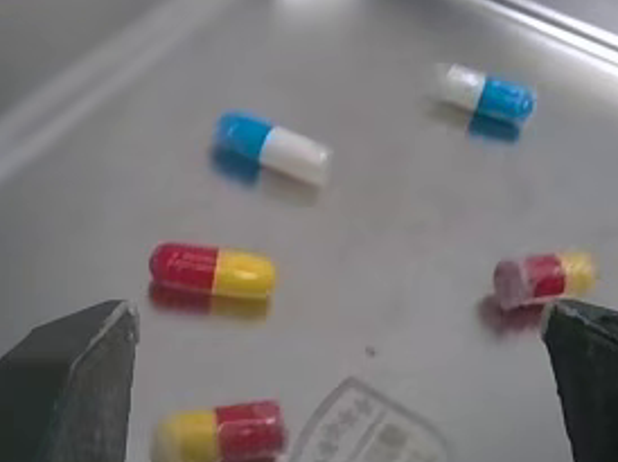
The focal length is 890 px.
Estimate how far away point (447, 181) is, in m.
0.173
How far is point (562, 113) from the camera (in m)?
0.193
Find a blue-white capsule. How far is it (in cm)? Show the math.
Position in the image: (483, 95)
Opposite edges: (435, 78), (531, 110)
Span in the image = √((531 - 435)² + (110 - 78)²) = 101 px
Real span ≈ 2.1 cm
Depth = focal length × real span / span in the image = 890 × 2.1 / 101 = 18.5 cm
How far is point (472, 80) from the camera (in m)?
0.186
